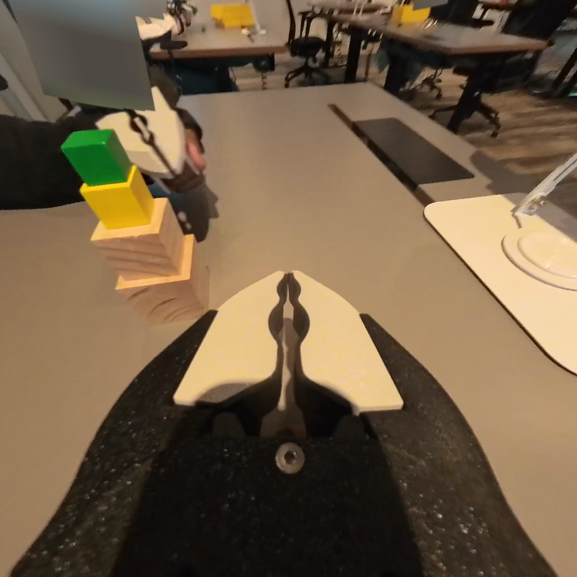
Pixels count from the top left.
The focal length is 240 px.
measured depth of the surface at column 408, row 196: 12.8in.
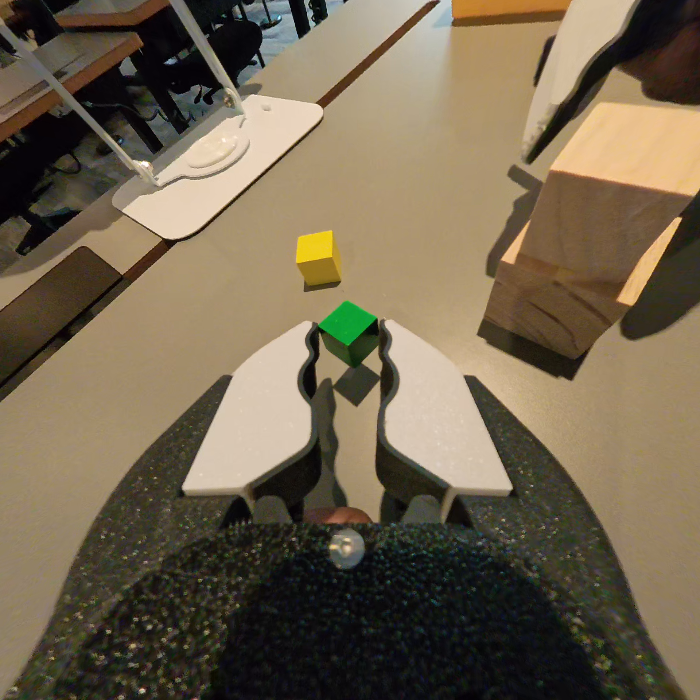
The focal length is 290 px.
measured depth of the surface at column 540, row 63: 10.7in.
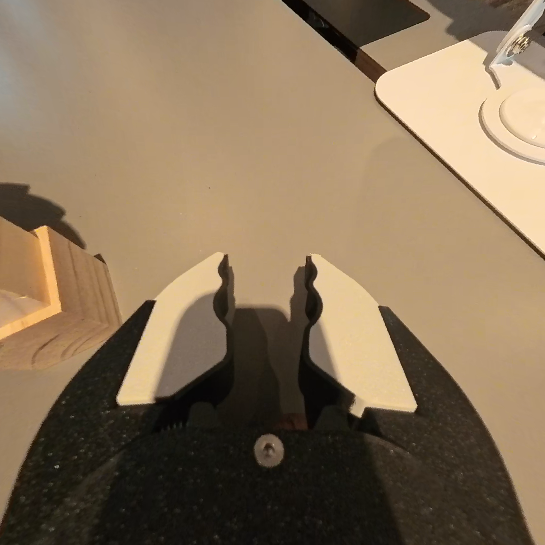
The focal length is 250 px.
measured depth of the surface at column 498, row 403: 5.4in.
